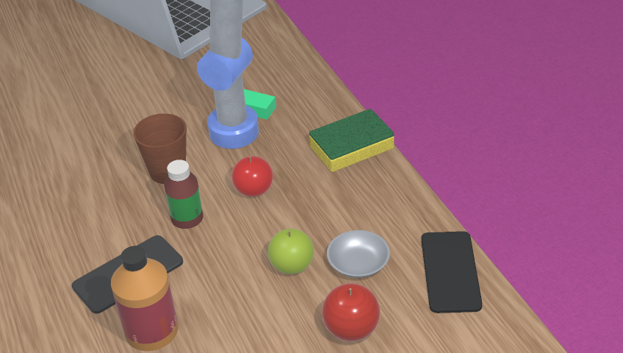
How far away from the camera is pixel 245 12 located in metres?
1.798

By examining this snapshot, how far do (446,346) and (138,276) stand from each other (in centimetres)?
39.3

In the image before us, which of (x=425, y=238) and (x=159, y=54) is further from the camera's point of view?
(x=159, y=54)

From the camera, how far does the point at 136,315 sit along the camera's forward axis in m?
1.198

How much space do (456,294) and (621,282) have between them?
971 mm

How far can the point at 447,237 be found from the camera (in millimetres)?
1359

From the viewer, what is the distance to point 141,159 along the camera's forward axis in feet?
4.998

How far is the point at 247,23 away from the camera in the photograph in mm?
1792

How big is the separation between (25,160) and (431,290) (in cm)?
67.8

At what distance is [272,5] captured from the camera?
6.018 feet

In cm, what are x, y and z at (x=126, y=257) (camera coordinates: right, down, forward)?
(-22.2, 9.7, 117.3)

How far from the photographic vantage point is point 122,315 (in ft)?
3.980

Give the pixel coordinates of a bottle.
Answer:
(144, 301)

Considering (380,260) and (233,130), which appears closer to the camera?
(380,260)

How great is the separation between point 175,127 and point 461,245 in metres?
0.464

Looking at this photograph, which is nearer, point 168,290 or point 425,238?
point 168,290

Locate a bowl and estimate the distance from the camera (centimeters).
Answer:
(358, 254), 134.8 centimeters

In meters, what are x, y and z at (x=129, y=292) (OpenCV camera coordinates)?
(-0.220, 0.140, 1.179)

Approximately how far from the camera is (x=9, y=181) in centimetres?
149.9
